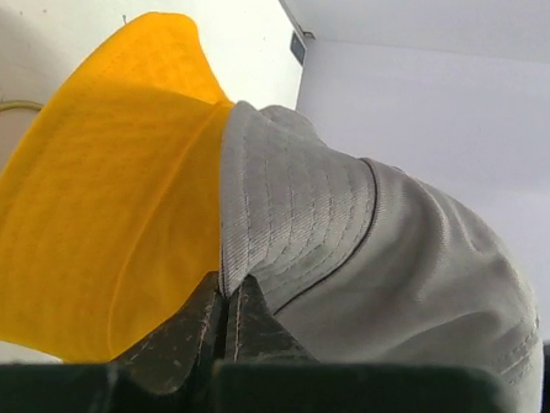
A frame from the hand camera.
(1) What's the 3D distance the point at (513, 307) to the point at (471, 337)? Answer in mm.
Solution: 19
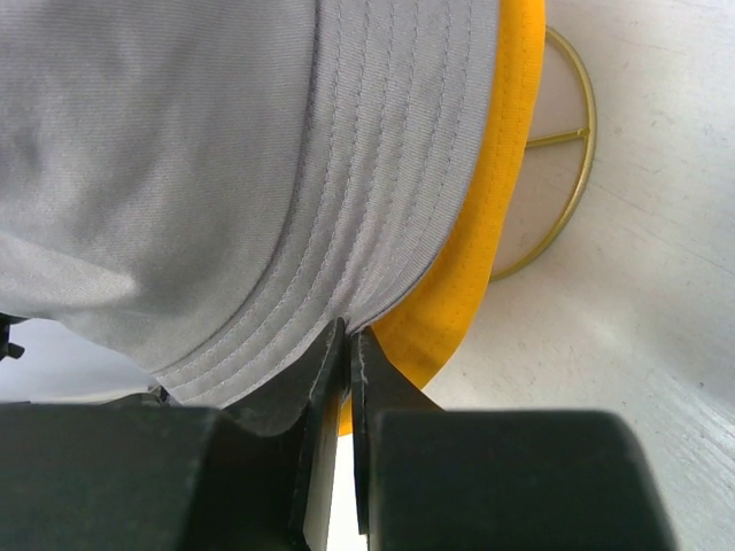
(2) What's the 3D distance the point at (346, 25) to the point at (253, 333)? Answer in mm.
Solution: 106
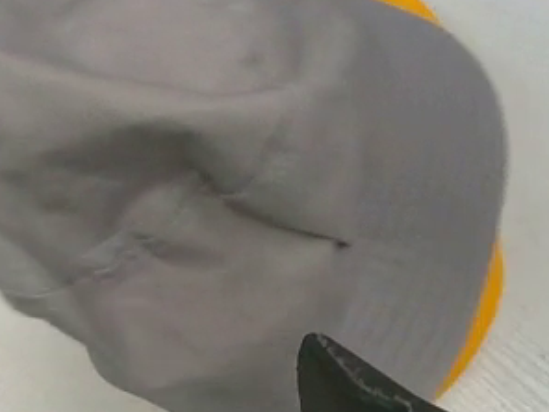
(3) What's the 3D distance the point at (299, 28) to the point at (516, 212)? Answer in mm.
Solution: 275
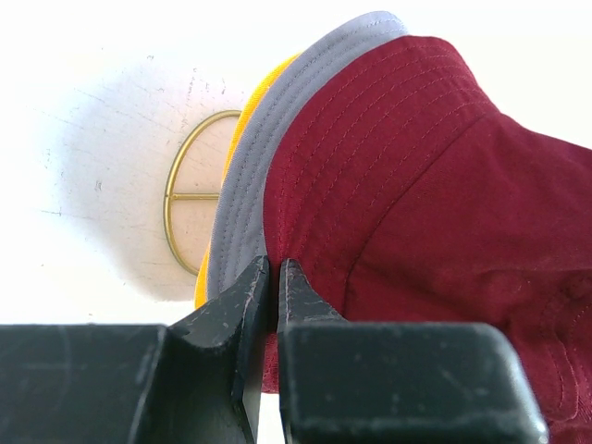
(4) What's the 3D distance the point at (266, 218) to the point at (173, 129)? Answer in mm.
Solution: 143
